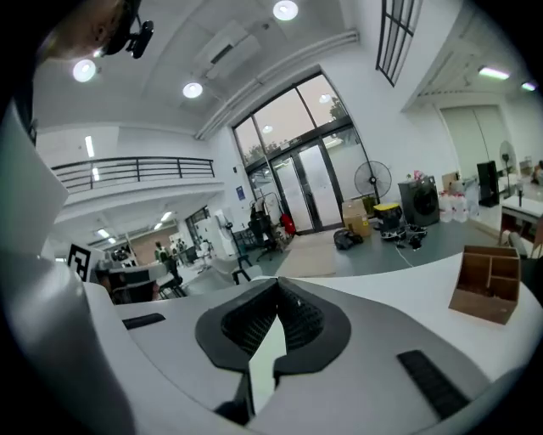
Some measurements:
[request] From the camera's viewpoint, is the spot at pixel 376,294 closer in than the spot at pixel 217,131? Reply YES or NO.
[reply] YES
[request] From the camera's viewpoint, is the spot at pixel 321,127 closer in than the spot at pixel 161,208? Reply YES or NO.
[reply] YES
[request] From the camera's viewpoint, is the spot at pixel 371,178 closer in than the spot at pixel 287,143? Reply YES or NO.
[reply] YES
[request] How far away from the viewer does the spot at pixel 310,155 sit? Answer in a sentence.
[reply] The spot at pixel 310,155 has a depth from the camera of 3.17 metres.
